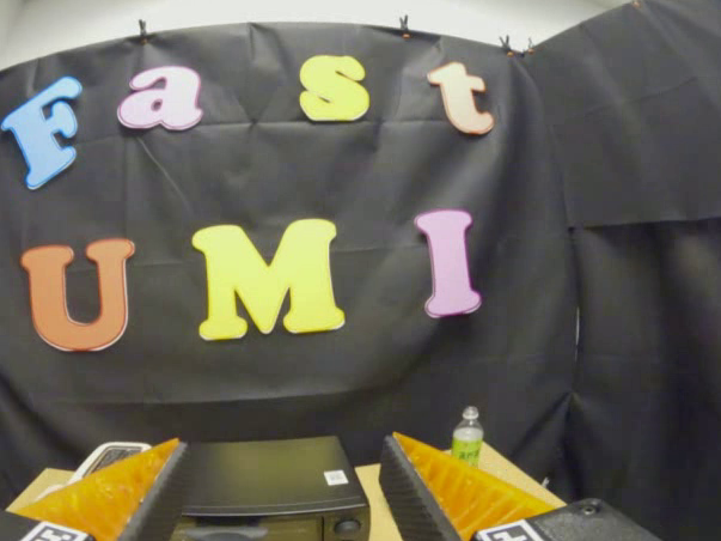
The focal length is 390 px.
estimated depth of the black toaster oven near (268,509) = 393 mm
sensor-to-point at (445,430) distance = 954 mm
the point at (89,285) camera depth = 746 mm
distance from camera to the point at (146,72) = 810 mm
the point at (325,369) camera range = 884 mm
